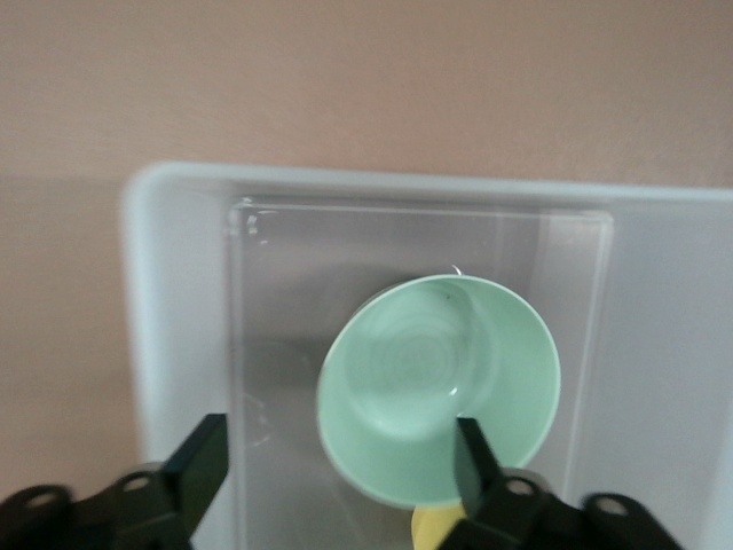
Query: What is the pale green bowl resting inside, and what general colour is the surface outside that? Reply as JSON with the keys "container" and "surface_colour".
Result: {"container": "translucent plastic bin", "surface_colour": "tan"}
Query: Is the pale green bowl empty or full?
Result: Empty
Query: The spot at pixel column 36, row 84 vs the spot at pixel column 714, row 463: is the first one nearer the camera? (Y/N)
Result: Y
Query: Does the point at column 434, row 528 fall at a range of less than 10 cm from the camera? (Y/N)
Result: N
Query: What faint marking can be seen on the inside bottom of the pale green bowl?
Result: Concentric rings
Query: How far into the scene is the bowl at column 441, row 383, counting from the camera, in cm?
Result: around 27.0 cm
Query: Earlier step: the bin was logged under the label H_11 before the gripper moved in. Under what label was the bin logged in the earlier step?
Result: H_11
